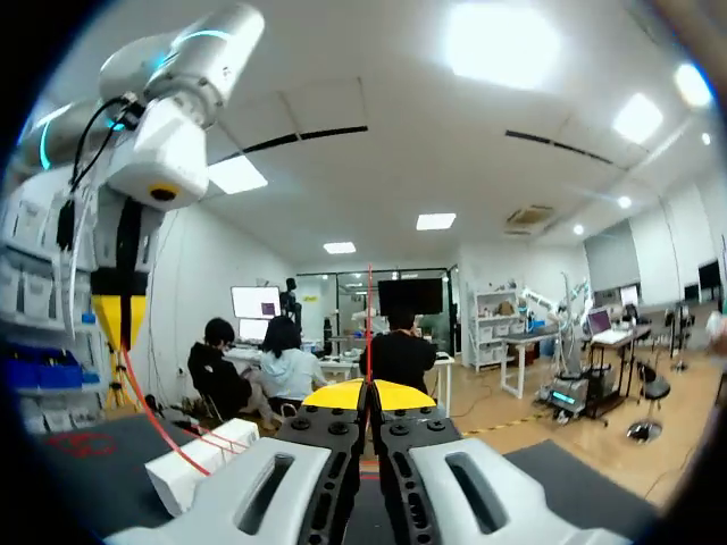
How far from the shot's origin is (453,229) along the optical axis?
4.06 meters

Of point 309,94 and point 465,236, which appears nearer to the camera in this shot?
point 309,94

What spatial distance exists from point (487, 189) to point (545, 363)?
10.826 feet

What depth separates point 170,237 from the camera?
6.874 ft

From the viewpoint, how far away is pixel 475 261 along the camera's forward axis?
4.63 m

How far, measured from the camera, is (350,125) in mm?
1703

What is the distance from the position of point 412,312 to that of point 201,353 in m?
1.55

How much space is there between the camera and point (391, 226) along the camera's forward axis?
12.969ft

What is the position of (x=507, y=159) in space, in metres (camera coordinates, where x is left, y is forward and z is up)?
(-1.464, 2.017, 1.257)

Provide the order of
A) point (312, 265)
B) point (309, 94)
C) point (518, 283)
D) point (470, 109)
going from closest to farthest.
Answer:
point (309, 94)
point (470, 109)
point (518, 283)
point (312, 265)

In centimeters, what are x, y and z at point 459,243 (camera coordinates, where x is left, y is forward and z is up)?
(-187.5, 472.4, 71.1)

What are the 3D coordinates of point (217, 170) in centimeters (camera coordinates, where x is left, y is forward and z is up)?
(161.3, 198.5, 113.3)

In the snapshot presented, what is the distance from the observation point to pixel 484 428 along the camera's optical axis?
172.7cm

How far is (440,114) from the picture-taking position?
60.95 inches

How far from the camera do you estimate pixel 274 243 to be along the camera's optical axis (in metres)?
4.55

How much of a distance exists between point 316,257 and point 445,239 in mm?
2869

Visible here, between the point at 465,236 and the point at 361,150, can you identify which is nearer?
the point at 361,150

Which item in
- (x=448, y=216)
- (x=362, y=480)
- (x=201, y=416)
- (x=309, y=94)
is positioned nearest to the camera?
(x=362, y=480)

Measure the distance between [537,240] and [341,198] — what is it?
13.601 feet

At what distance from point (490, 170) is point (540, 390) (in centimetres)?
257.9

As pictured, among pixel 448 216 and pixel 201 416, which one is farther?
pixel 448 216

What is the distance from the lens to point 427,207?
3.26m

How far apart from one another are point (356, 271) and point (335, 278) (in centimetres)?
49.5
